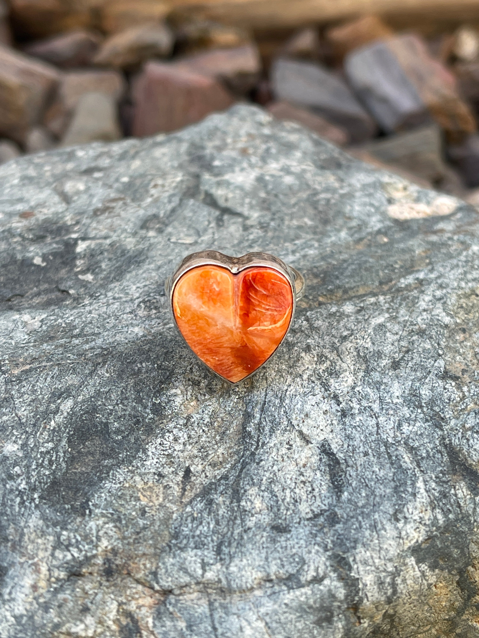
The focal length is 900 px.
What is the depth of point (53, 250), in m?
0.159
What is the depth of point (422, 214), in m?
0.166
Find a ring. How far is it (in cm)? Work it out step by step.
Pixel: (234, 309)
Edge pixels: (170, 302), (294, 314)
Size in the image = √((294 - 170)² + (314 - 302)²) = 125 px
True size ≈ 1.8 cm
Distance = focal length × true size / size in the image = 900 × 1.8 / 125 = 13.0 cm
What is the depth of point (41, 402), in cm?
13.5
